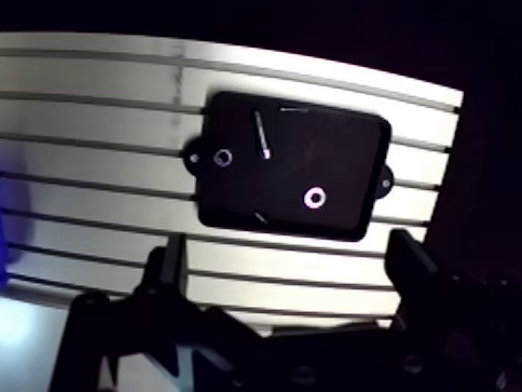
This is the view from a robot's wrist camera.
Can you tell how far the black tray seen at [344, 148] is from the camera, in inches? 17.4 inches
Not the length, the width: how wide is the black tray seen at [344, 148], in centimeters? 15.1 centimeters
